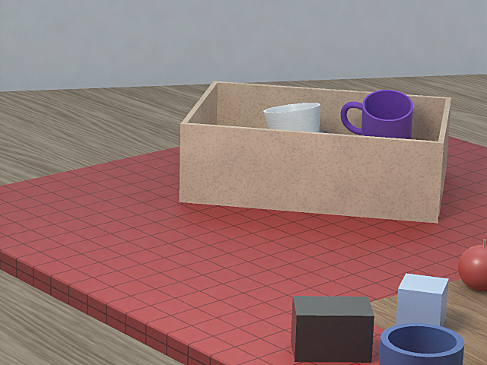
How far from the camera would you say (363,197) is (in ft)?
7.409

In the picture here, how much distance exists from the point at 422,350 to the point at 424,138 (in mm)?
751

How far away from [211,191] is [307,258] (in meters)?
0.251

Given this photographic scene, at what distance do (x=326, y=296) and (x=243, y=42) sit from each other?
365.5 cm

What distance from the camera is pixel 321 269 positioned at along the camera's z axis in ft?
6.766

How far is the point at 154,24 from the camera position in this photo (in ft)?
17.453

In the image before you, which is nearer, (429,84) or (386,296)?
(386,296)

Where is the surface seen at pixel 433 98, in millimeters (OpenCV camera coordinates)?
(298, -132, 2455)

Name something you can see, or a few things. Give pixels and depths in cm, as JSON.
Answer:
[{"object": "mug", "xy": [382, 115], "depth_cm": 241.0}]

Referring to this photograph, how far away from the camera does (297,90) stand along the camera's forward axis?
248.8cm

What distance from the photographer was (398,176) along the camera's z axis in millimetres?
2240

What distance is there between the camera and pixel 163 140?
4766mm

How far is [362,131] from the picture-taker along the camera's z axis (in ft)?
7.795

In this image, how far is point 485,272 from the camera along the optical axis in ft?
6.474

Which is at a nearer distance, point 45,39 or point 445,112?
point 445,112

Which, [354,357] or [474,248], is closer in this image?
[354,357]

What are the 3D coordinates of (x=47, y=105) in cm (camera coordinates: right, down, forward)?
(-64.0, -25.2, 511.0)

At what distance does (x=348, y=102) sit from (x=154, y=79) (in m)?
2.946
